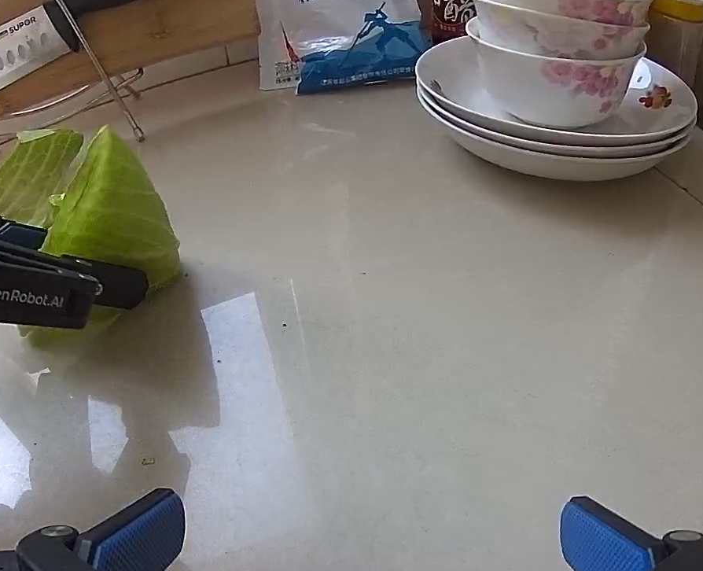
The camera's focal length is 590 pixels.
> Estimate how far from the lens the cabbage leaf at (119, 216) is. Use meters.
0.236 m
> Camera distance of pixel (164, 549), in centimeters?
11.1 cm
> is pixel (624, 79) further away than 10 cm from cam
yes
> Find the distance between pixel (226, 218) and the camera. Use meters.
0.329 m
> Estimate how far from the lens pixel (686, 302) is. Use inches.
9.8 in
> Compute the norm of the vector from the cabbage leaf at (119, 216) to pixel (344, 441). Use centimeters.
13.3 cm
